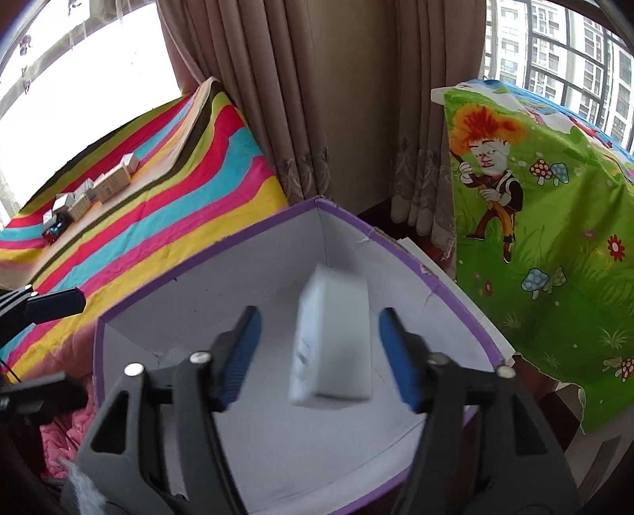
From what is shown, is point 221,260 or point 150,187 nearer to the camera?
point 221,260

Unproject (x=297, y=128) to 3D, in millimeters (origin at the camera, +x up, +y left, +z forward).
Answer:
(313, 52, 565)

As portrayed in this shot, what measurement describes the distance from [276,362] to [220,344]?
143mm

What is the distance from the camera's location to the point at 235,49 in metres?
0.370

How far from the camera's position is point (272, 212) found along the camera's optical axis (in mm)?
239

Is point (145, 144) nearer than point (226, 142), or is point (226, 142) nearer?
point (226, 142)

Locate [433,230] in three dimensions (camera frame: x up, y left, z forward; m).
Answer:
(0.073, -0.403, 0.790)

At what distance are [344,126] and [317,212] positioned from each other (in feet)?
1.729

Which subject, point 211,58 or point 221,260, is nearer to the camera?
point 221,260

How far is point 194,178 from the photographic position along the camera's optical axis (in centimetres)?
29.8

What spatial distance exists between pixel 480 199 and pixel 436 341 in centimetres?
24.8

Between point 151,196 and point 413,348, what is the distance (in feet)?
1.276

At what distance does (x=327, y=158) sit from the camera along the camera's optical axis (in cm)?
66.9

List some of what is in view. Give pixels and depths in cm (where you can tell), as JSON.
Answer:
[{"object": "striped bedcover", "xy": [167, 206], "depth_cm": 27.7}, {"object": "bin", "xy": [396, 242]}, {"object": "white carton", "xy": [333, 337]}]

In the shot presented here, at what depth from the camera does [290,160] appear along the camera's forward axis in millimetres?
604

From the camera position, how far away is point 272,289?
0.850ft

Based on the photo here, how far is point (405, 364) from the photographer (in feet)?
0.242

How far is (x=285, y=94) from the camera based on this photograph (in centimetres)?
49.8
